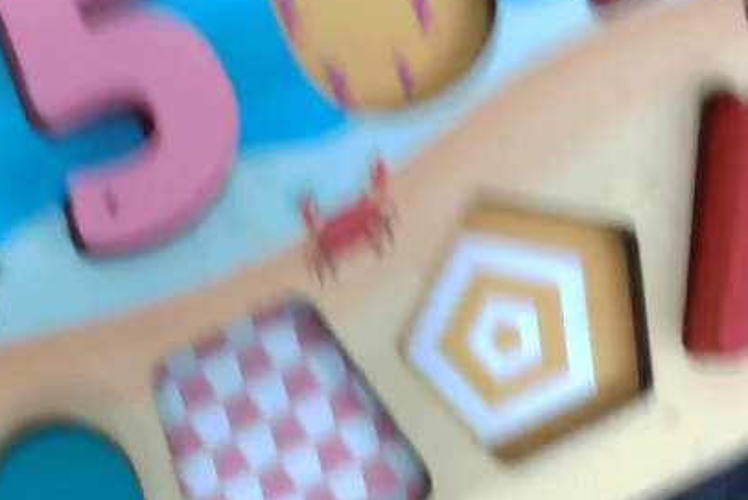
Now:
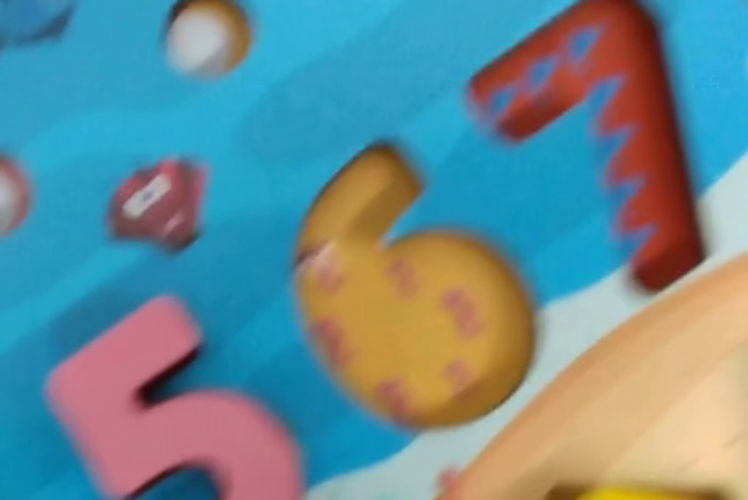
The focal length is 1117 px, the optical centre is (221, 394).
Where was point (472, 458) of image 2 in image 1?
[405, 155]
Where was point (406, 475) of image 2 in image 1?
[337, 164]
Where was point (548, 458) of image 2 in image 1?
[479, 168]
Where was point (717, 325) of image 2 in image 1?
[659, 63]
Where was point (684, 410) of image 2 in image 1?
[615, 141]
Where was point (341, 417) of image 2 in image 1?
[281, 94]
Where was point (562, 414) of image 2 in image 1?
[500, 126]
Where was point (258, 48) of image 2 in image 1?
out of view
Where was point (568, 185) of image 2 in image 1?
out of view
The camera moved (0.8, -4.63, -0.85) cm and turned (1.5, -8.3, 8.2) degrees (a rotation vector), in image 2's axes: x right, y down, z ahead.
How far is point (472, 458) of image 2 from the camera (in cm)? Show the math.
Same point in image 1: (405, 155)
Lens distortion: small
Without the rotation = (405, 155) rotated by (-1.5, 8.3, -8.2) degrees = (539, 142)
Disparity in y = 142 - 458 = -316 px
Pixels from centre = 142 - 394 = -252 px
Depth = (focal length * move down - pixels from centre * move ahead) / disparity = (1117 * (-4.63) - (-252) * (-0.85)) / (-316) = (-5171.71 - 214.2) / (-316) = -5385.91 / (-316) = 17.0 cm
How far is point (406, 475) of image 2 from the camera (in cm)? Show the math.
Same point in image 1: (337, 164)
Lens distortion: small
Without the rotation = (337, 164) rotated by (-1.5, 8.3, -8.2) degrees = (470, 163)
Disparity in y = 163 - 475 = -312 px
Pixels from centre = 163 - 394 = -231 px
Depth = (focal length * move down - pixels from centre * move ahead) / disparity = (1117 * (-4.63) - (-231) * (-0.85)) / (-312) = (-5171.71 - 196.35) / (-312) = -5368.06 / (-312) = 17.2 cm
